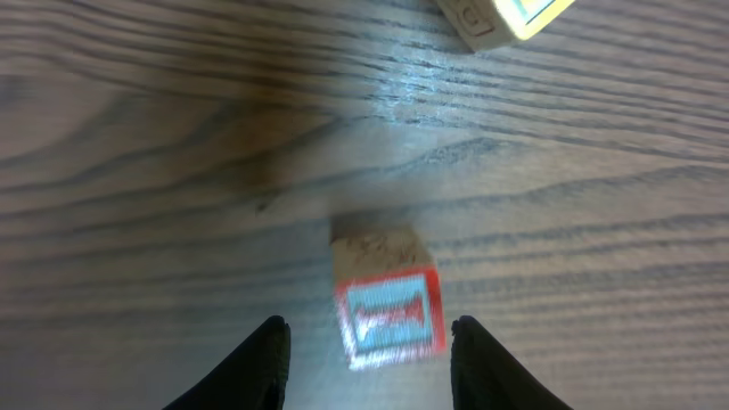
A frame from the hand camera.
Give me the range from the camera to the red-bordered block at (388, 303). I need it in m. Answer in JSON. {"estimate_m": 0.101}
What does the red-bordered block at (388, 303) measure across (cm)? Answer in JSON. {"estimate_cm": 2.8}
